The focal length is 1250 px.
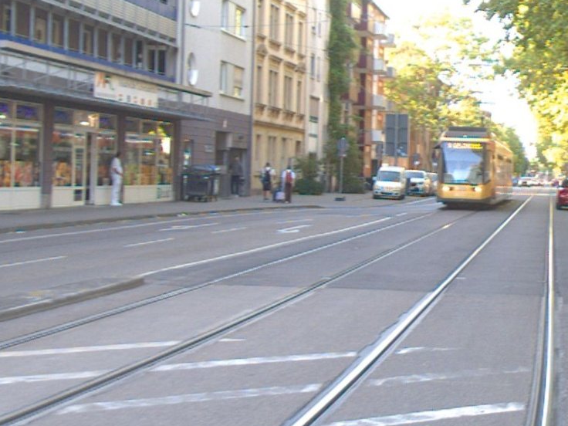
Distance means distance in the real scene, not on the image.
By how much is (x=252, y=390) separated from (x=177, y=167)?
42707 millimetres

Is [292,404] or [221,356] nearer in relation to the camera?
[292,404]

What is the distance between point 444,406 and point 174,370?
2.39 m

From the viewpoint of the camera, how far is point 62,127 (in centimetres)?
4003

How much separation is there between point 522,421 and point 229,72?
51.9 metres

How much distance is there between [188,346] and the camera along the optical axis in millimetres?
11156

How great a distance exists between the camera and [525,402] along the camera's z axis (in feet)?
27.7

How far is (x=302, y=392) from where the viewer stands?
8884 mm

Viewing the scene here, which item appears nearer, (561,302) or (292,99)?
(561,302)

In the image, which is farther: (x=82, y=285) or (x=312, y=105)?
(x=312, y=105)

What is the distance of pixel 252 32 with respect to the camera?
62.9 metres

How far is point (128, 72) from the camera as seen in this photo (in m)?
45.6

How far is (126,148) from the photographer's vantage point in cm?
4544

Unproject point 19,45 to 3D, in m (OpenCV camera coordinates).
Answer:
(-7.41, -4.56, 36.64)

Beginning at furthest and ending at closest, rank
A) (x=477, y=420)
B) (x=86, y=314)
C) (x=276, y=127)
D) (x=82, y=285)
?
(x=276, y=127)
(x=82, y=285)
(x=86, y=314)
(x=477, y=420)

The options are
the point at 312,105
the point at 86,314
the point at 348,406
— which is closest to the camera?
the point at 348,406

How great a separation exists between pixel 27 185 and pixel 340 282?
71.5 ft

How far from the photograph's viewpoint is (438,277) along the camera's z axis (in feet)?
60.7

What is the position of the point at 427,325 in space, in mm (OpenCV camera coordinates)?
(1472, 1105, 12835)

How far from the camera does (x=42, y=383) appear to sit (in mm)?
9266

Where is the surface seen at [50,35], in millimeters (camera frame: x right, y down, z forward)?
(-7769, -5734, 43360)

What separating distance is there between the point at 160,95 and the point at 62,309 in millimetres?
35961

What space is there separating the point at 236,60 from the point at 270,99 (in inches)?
326
